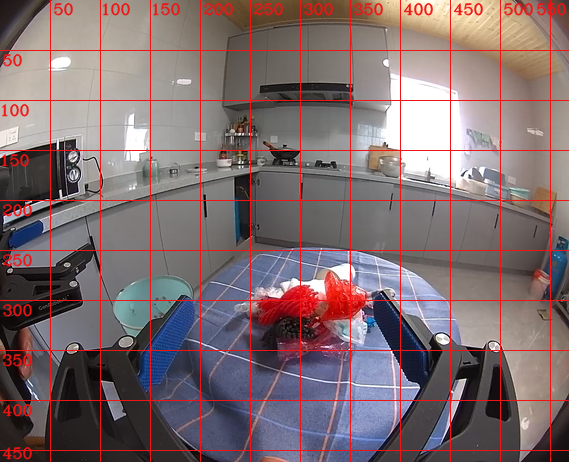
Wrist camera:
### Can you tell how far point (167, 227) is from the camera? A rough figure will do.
1049 millimetres.

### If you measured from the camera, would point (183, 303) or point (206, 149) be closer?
Point (183, 303).

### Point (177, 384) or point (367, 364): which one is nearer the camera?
Point (177, 384).

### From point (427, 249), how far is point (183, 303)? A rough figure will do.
2217 millimetres.

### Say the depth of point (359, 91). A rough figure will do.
1694 millimetres.

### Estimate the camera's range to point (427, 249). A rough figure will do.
1769 millimetres.

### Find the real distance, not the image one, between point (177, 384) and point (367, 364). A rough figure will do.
299 millimetres.

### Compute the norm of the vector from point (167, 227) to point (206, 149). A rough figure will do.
1327 millimetres.

